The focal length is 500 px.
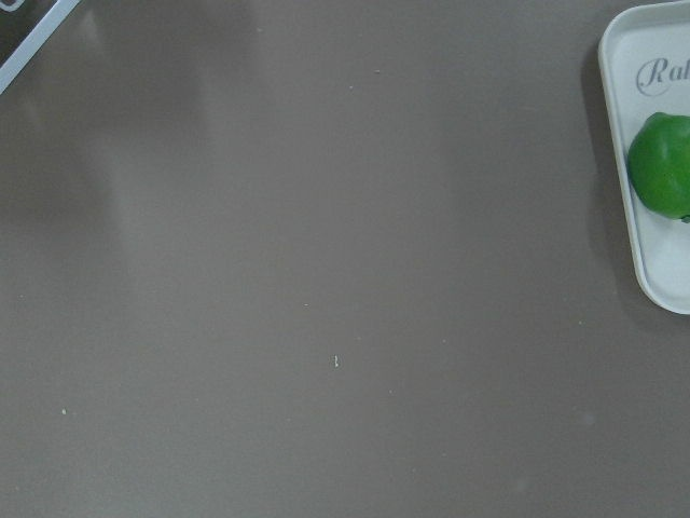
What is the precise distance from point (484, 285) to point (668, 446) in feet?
0.550

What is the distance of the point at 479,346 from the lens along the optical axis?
345 mm

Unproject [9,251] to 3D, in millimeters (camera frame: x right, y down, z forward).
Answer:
(-230, -7, 341)

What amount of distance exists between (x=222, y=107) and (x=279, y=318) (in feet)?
0.501

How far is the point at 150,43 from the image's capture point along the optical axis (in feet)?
1.156

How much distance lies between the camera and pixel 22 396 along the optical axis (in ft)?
1.099

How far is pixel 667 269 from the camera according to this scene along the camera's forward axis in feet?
1.149

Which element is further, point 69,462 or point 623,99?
point 623,99

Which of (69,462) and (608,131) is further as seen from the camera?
(608,131)

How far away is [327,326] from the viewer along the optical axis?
1.125ft

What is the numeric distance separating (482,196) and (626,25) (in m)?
0.163

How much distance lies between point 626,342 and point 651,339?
0.059ft

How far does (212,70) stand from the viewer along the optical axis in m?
0.352

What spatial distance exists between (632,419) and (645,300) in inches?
3.24

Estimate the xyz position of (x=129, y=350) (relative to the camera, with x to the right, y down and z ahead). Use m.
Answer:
(-0.146, 0.060, 0.339)

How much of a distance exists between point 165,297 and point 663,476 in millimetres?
362

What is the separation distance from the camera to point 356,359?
0.342 metres

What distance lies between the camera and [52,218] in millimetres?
343

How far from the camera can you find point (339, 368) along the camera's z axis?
13.44 inches

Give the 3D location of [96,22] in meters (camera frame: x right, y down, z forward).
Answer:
(-0.176, -0.169, 0.353)
